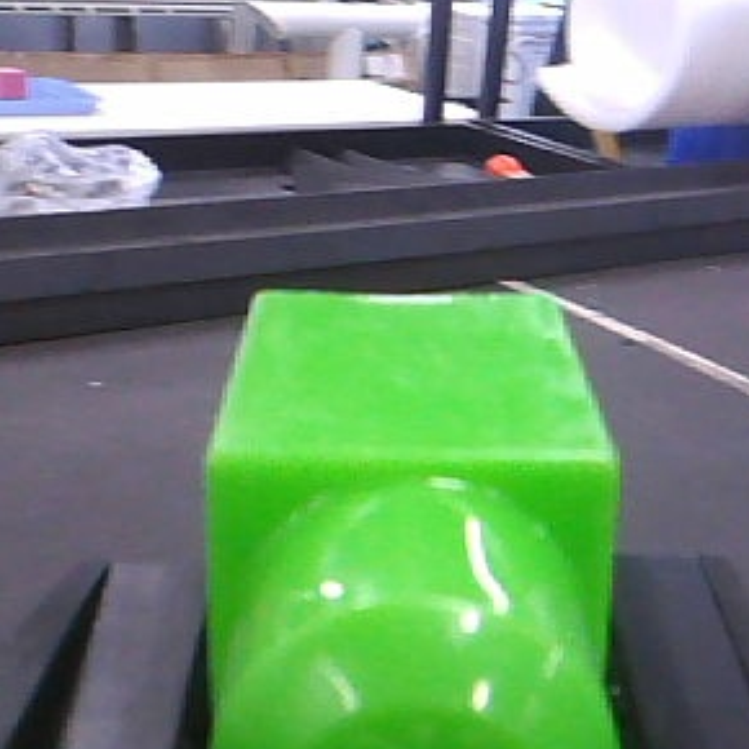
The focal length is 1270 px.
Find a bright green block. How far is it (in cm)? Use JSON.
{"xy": [414, 463], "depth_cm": 10.5}
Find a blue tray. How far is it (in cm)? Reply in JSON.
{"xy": [58, 96], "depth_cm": 225.5}
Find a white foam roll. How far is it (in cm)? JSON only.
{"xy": [696, 19], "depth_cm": 175.4}
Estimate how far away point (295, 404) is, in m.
0.114
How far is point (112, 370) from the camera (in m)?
1.013
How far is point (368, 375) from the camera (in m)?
0.123
